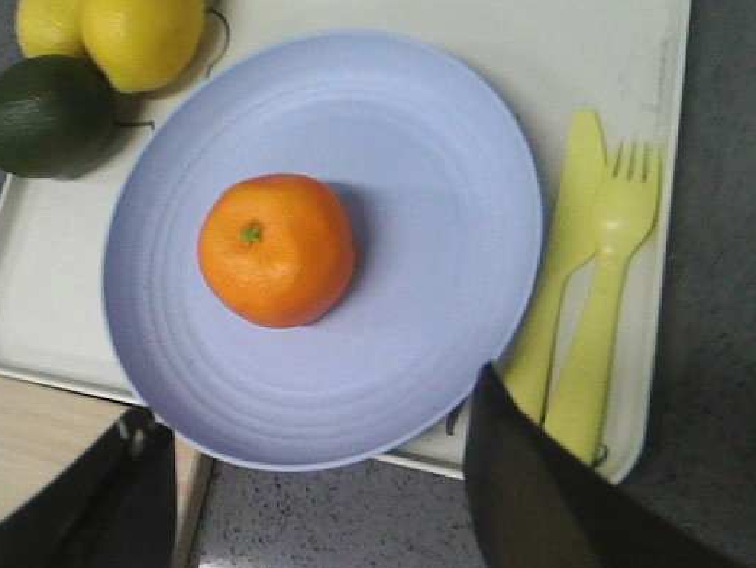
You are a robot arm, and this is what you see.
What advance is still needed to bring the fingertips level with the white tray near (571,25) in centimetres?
28.2 centimeters
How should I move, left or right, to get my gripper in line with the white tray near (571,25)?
Right
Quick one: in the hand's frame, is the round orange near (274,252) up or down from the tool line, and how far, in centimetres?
Down by 3.6 centimeters
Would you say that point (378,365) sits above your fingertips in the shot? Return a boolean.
True
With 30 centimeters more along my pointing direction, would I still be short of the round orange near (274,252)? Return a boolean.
False
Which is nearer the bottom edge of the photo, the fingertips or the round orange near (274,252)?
The fingertips
